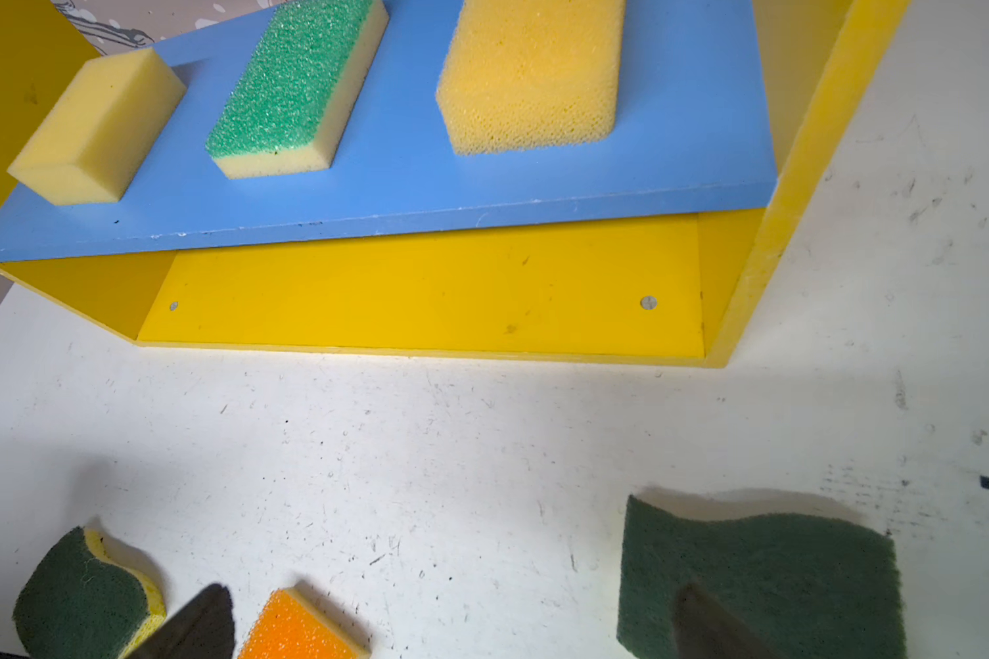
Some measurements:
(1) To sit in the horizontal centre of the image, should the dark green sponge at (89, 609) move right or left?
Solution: right
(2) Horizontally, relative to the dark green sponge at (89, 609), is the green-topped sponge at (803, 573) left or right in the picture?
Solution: right
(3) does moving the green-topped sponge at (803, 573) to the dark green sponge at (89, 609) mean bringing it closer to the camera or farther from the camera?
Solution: farther
